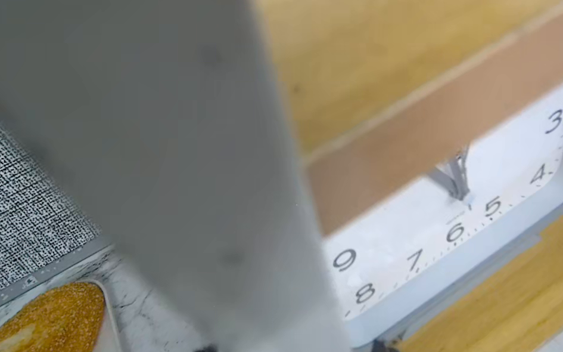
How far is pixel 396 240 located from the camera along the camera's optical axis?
6.45 inches

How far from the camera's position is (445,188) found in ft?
0.511

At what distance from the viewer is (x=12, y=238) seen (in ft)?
1.522

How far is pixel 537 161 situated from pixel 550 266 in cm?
5.0

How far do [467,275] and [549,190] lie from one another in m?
0.055

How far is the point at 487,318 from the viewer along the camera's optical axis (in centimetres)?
18.3

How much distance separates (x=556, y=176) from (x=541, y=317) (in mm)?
60

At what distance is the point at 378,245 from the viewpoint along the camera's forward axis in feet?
0.528

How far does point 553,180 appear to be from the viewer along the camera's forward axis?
187 millimetres

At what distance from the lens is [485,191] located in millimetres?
170

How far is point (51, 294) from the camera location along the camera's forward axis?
39.3cm

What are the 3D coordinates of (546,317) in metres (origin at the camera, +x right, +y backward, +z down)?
(0.118, -0.182, 0.058)

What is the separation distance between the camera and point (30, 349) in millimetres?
353

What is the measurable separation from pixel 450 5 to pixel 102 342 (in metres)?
0.418

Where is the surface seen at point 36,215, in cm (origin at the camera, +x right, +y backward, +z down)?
(-27.8, -46.1, 4.0)

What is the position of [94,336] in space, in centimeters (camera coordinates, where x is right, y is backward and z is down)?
(-17.3, -38.5, 13.7)
